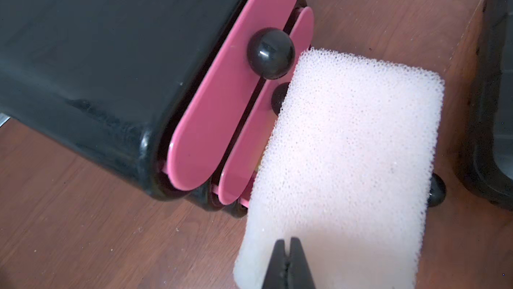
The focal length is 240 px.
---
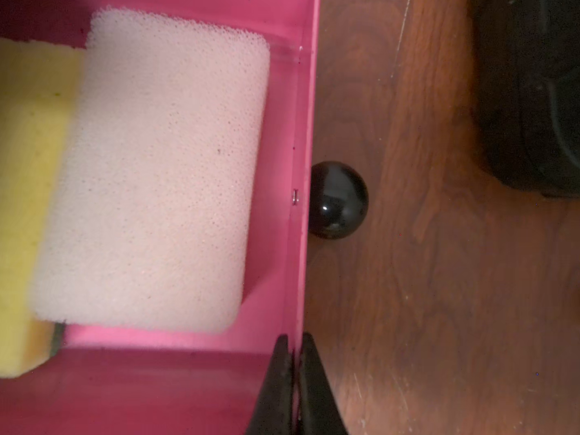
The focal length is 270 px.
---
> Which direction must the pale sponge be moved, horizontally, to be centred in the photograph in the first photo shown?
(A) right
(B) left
(B) left
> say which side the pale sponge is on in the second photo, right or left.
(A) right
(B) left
(B) left
